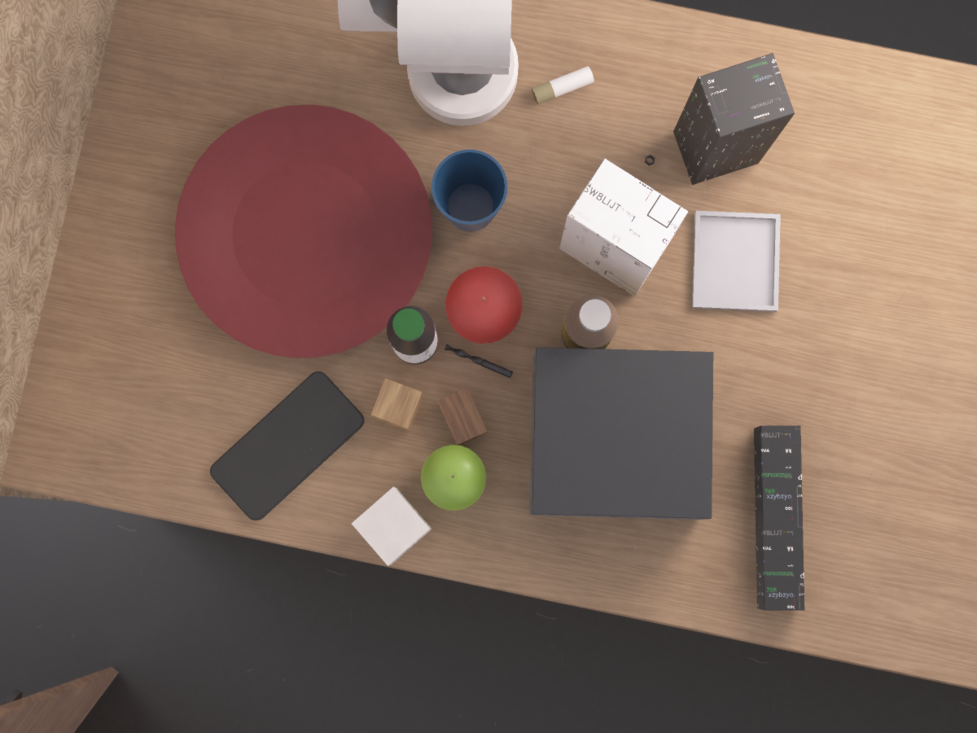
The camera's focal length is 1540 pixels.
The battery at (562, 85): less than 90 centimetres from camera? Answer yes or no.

No.

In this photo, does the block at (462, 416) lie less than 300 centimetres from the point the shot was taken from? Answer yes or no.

Yes.

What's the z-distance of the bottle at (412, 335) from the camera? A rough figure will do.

148 centimetres.

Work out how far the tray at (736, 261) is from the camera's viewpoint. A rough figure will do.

163 centimetres.

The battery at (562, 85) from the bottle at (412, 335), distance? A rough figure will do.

34 centimetres.

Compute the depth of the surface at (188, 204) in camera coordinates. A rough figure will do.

162 centimetres.

